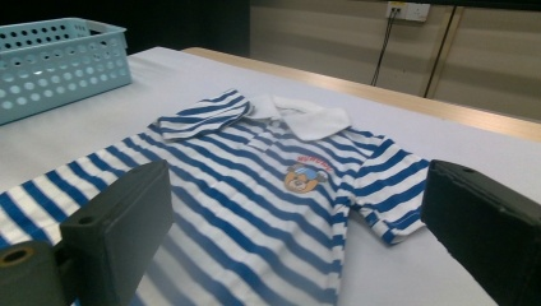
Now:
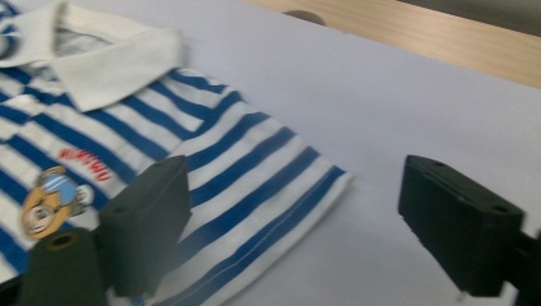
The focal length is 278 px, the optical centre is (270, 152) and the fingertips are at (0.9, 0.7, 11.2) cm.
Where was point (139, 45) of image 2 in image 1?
[329, 113]
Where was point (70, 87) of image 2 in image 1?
[294, 129]
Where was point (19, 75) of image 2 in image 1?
[259, 124]
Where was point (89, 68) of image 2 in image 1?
[304, 121]
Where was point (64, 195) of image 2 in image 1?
[309, 175]
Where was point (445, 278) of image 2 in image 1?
out of view
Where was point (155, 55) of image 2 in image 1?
[338, 118]
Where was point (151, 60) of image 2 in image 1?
[337, 121]
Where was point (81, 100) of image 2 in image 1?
[301, 136]
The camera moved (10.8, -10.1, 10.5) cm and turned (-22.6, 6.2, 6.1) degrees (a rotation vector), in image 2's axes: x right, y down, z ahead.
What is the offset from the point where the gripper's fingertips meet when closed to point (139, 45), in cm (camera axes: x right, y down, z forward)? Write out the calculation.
Match in image 1: (329, 113)
Lens distortion: small
With the camera's turn undone = (329, 113) rotated by (22.6, -6.2, -6.1) degrees = (293, -16)
Shift in x = 293 - 139 = 154 px
Pixels from centre = 293 - 270 = 23 px
Depth = (focal length * move right - pixels from centre * move ahead) / shift = (278 * 10.8 - 23 * 10.5) / 154 = (3002.4 - 241.5) / 154 = 2760.9 / 154 = 17.9 cm
Right of the camera = (x - centre x) * depth / focal length = (139 - 270) * 17.9 / 278 = -8.4 cm
Down from the camera = (y - centre y) * depth / focal length = (45 - 152) * 17.9 / 278 = -6.9 cm
From the fingertips = (right, down, depth) - fingertips = (-8.4, -6.9, 17.9) - (0.9, 0.7, 11.2) = (-9.3, -7.6, 6.7) cm
Between the fingers? no
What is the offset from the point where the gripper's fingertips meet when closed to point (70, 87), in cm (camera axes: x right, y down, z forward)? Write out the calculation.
Match in image 1: (294, 129)
Lens distortion: small
With the camera's turn undone = (294, 129) rotated by (22.6, -6.2, -6.1) degrees = (255, 8)
Shift in x = 255 - 70 = 185 px
Pixels from centre = 255 - 270 = -15 px
Depth = (focal length * move right - pixels from centre * move ahead) / shift = (278 * 10.8 - (-15) * 10.5) / 185 = (3002.4 - (-157.5)) / 185 = 3159.9 / 185 = 17.1 cm
Right of the camera = (x - centre x) * depth / focal length = (70 - 270) * 17.1 / 278 = -12.3 cm
Down from the camera = (y - centre y) * depth / focal length = (87 - 152) * 17.1 / 278 = -4.0 cm
From the fingertips = (right, down, depth) - fingertips = (-12.3, -4.0, 17.1) - (0.9, 0.7, 11.2) = (-13.2, -4.7, 5.9) cm
Between the fingers? no
